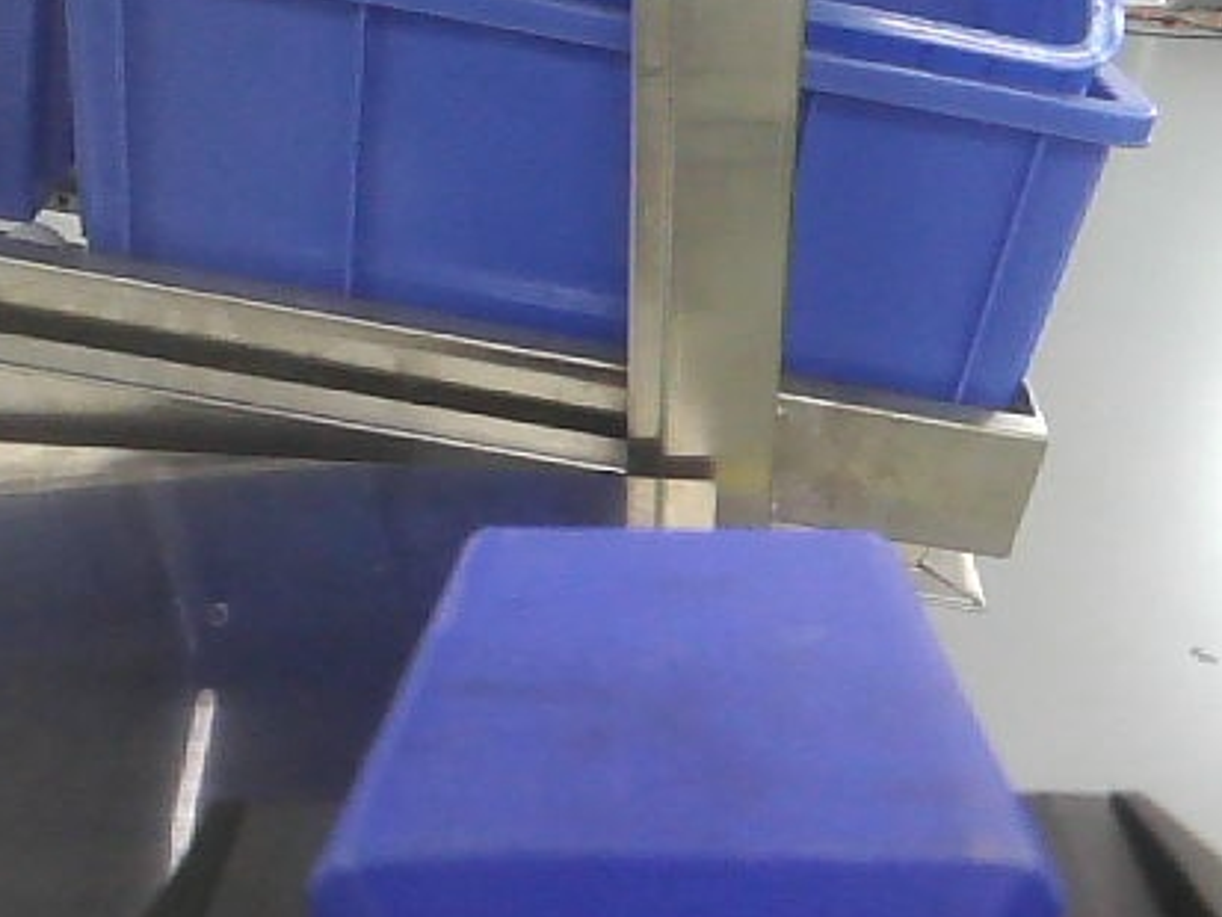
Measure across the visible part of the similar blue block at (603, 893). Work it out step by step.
Real size ≈ 3.9 cm
Opposite edges: (315, 893), (1057, 893)
Apparent size = 1057 - 315 = 742 px
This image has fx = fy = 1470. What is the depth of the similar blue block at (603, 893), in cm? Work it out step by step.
Distance from the camera = focal length × real size / apparent size = 1470 × 3.9 / 742 = 7.7 cm
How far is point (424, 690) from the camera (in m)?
0.098
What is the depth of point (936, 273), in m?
0.647
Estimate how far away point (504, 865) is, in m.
0.078
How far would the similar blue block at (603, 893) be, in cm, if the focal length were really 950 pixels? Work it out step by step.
Distance from the camera = focal length × real size / apparent size = 950 × 3.9 / 742 = 5.0 cm
